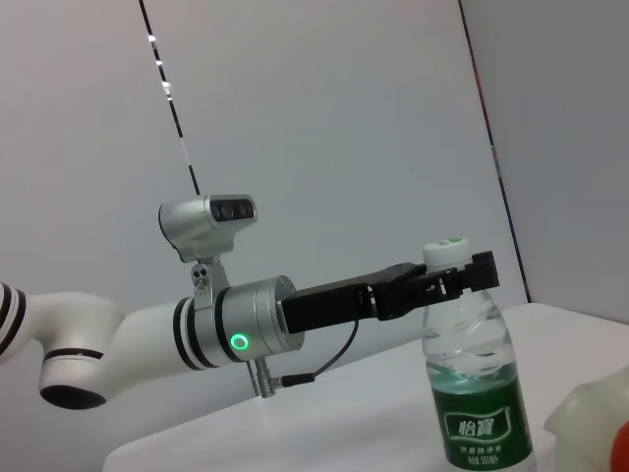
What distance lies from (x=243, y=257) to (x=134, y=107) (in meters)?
0.228

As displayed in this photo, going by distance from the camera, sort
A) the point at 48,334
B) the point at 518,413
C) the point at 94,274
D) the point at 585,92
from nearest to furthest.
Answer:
the point at 518,413 < the point at 48,334 < the point at 585,92 < the point at 94,274

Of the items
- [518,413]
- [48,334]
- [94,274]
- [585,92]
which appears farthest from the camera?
[94,274]

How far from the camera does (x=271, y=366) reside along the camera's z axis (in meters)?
0.795

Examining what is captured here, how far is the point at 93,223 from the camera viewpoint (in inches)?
28.84

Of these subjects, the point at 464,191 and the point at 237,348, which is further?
the point at 464,191

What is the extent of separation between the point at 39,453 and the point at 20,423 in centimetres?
4.5

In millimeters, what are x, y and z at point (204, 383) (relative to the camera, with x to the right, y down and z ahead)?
(-150, 190, 771)

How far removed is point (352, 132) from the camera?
2.596 feet

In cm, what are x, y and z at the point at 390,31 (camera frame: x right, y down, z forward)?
(9.2, -27.2, 79.4)

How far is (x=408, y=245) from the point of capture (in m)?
0.816

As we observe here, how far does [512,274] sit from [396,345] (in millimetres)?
196

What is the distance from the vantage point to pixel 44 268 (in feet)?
2.373

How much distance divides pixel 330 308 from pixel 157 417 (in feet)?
1.441

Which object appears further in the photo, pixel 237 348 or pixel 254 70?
pixel 254 70

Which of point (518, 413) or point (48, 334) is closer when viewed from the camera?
point (518, 413)

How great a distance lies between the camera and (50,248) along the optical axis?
72.3cm

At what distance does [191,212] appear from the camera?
43.1 centimetres

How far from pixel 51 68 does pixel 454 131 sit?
51.7 cm

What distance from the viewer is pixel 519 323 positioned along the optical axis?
0.774 metres

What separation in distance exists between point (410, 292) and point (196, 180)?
1.419 ft

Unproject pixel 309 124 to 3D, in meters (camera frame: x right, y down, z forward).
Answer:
(-0.016, -0.148, 0.779)

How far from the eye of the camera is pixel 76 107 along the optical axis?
72.1cm
